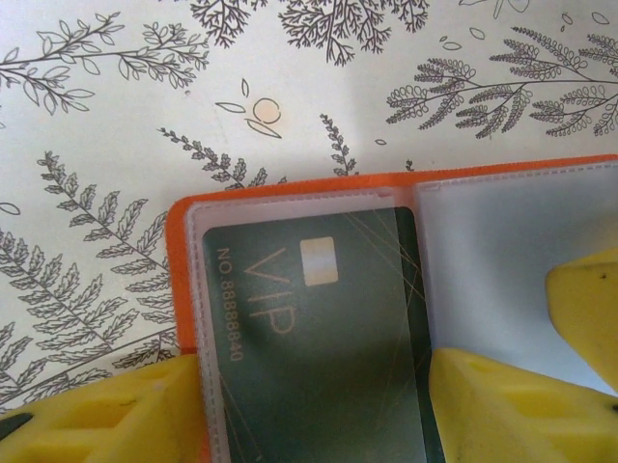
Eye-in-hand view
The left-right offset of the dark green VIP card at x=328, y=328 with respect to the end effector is 0.2 cm right.
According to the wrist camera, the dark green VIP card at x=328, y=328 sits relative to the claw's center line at 1.3 cm up.
